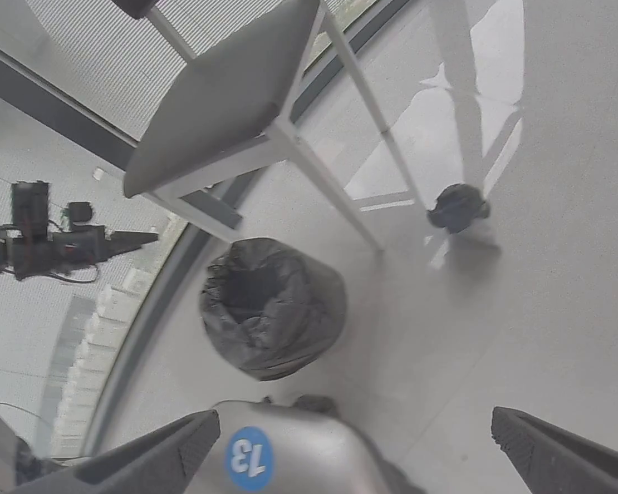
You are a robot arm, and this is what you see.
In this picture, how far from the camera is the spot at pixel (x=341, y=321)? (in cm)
Roughly 58.0 cm.
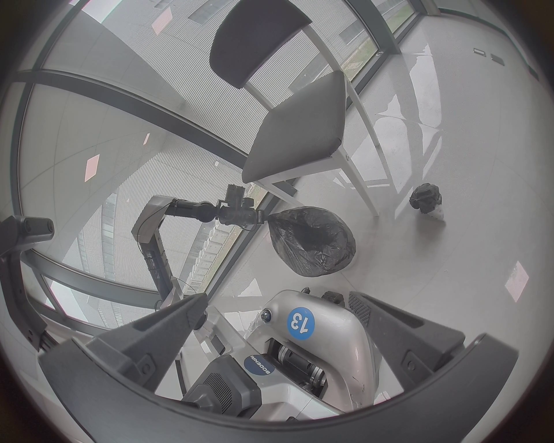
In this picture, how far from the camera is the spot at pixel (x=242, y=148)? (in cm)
Roughly 79.4 cm.
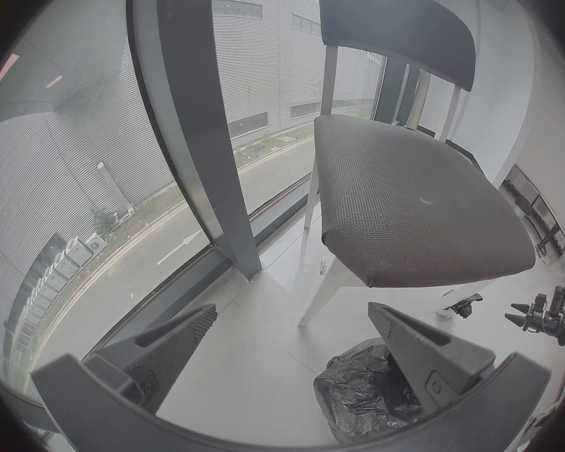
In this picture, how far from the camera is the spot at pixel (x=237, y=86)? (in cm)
Roughly 31.1 cm.
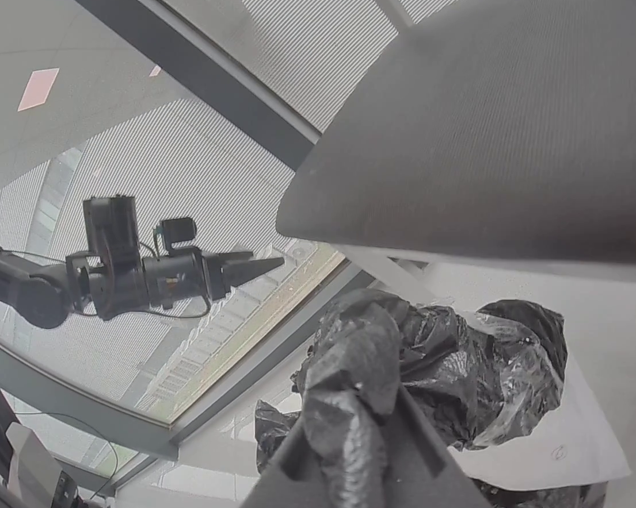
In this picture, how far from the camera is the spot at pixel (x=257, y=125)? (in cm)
Roughly 49.9 cm.
